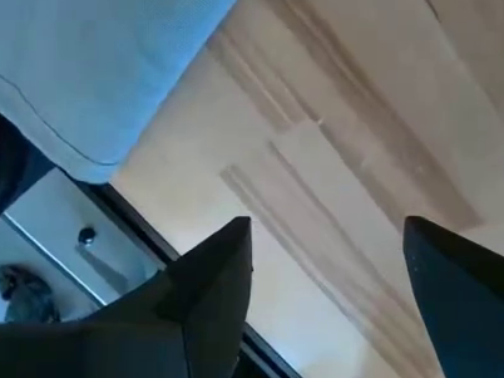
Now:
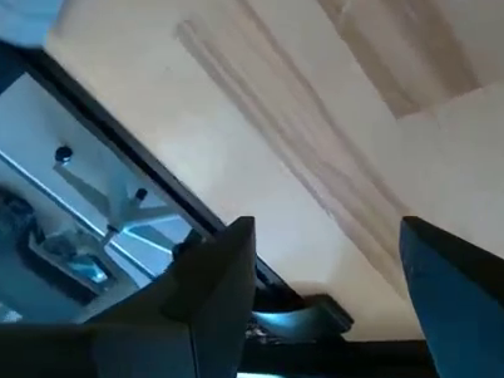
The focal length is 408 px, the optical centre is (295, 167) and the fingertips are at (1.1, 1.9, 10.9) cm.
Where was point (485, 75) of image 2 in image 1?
[485, 214]
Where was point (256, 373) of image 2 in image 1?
out of view
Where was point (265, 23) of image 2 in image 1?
[296, 170]
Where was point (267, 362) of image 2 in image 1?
out of view
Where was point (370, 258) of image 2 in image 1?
[391, 363]
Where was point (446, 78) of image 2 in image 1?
[453, 218]
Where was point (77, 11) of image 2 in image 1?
[139, 156]
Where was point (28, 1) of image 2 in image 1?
[103, 152]
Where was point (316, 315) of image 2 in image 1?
out of view
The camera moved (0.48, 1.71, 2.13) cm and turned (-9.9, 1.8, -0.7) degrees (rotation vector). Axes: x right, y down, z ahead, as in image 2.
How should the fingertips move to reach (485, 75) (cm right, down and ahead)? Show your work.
Match in image 1: (485, 214)
Lens distortion: small
With the camera's turn undone = (485, 214) rotated by (9.9, -1.8, 0.7) degrees = (468, 145)
Disparity in y = 145 − 75 = 70 px
Pixels from centre = 145 − 167 = -22 px
Depth = (focal length × move down − pixels from centre × move ahead) ÷ disparity = (408 × 1.71 − (-22) × 2.13) ÷ 70 = (697.68 − (-46.86)) ÷ 70 = 744.54 ÷ 70 = 10.6 cm
Right of the camera = (x − centre x) × depth ÷ focal length = (485 − 295) × 10.6 ÷ 408 = 4.9 cm
Down from the camera = (y − centre y) × depth ÷ focal length = (75 − 167) × 10.6 ÷ 408 = -2.4 cm
From the fingertips = (right, down, depth) − fingertips = (4.9, -2.4, 10.6) − (1.1, 1.9, 10.9) = (3.8, -4.3, -0.3) cm
Would closing now pinch that exact spot? no
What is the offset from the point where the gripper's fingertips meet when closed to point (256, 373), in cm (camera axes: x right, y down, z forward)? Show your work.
Match in image 1: out of view, so can't triangulate
Estimated depth ≈ 24.2 cm
Right of the camera = (x − centre x) × depth ÷ focal length = (256 − 295) × 24.2 ÷ 408 = -2.3 cm
Down from the camera = (y − centre y) × depth ÷ focal length = (373 − 167) × 24.2 ÷ 408 = 12.2 cm
From the fingertips = (right, down, depth) − fingertips = (-2.3, 12.2, 24.2) − (1.1, 1.9, 10.9) = (-3.4, 10.3, 13.3) cm
Would closing now pinch that exact spot? no
